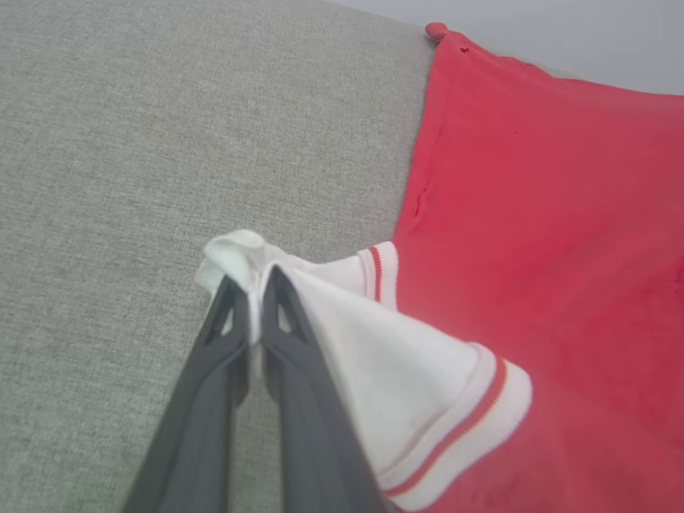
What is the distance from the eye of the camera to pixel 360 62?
0.291 meters

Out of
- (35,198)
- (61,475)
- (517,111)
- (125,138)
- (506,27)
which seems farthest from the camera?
(506,27)

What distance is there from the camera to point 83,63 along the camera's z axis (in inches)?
8.08

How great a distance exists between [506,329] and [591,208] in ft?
0.359

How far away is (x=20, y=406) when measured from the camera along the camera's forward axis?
117 mm

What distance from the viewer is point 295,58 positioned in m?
0.269

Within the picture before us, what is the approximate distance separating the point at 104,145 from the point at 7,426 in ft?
0.411

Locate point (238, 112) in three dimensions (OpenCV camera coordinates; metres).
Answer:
(-0.057, -0.080, 0.219)

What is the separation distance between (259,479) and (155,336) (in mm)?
61

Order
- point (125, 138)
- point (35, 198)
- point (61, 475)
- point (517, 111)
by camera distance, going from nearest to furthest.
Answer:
point (61, 475) < point (35, 198) < point (125, 138) < point (517, 111)

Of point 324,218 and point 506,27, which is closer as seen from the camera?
point 324,218

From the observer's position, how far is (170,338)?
143 millimetres

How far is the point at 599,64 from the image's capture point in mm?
594

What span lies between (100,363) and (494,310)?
16.5 cm

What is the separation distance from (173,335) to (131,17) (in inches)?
8.89

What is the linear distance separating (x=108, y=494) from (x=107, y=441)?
0.050ft

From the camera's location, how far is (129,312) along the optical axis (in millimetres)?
143

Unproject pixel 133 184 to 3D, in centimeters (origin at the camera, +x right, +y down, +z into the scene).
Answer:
(-9.3, -3.2, 17.1)

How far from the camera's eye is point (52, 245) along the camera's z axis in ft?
0.476

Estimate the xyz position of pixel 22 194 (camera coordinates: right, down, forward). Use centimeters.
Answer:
(-13.3, -2.6, 15.2)

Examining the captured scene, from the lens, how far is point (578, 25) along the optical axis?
55.3 cm

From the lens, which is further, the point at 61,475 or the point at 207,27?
the point at 207,27

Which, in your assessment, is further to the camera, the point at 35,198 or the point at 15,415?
the point at 35,198
